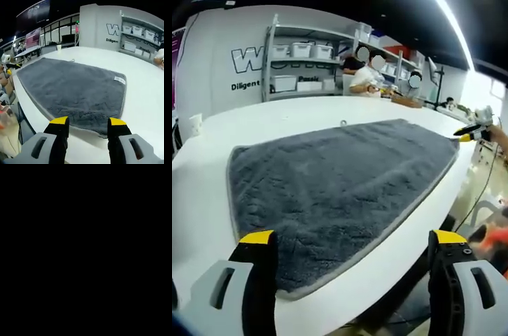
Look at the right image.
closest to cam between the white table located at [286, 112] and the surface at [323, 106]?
the white table located at [286, 112]

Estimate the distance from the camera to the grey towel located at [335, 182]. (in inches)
9.1 inches

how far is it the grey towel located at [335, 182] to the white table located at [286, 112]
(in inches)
21.4 inches

